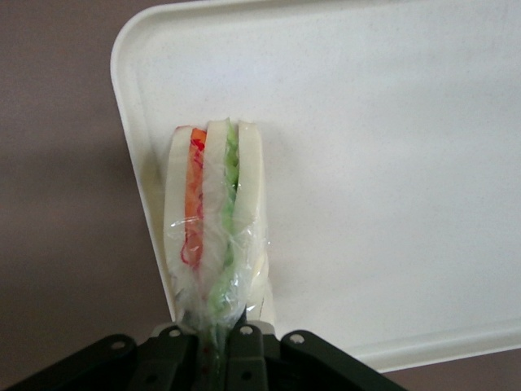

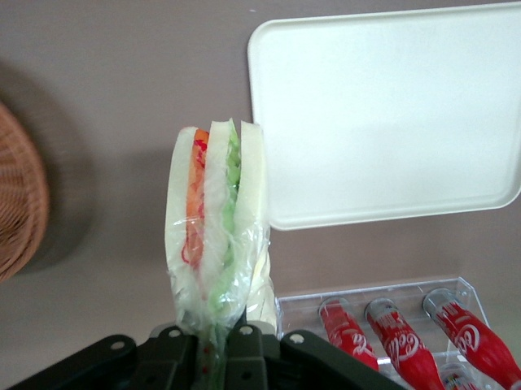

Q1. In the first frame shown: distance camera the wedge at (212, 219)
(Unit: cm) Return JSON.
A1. {"result_cm": 13.1}

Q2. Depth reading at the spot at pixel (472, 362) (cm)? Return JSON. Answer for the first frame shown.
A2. {"result_cm": 26.8}

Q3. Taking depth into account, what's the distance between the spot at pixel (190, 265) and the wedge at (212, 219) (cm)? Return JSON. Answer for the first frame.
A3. {"result_cm": 2.0}

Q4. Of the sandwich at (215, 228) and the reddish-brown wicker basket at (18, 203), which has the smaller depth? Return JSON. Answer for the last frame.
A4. {"result": "sandwich"}

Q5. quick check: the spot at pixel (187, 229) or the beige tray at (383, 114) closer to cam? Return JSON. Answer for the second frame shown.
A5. {"result": "spot at pixel (187, 229)"}

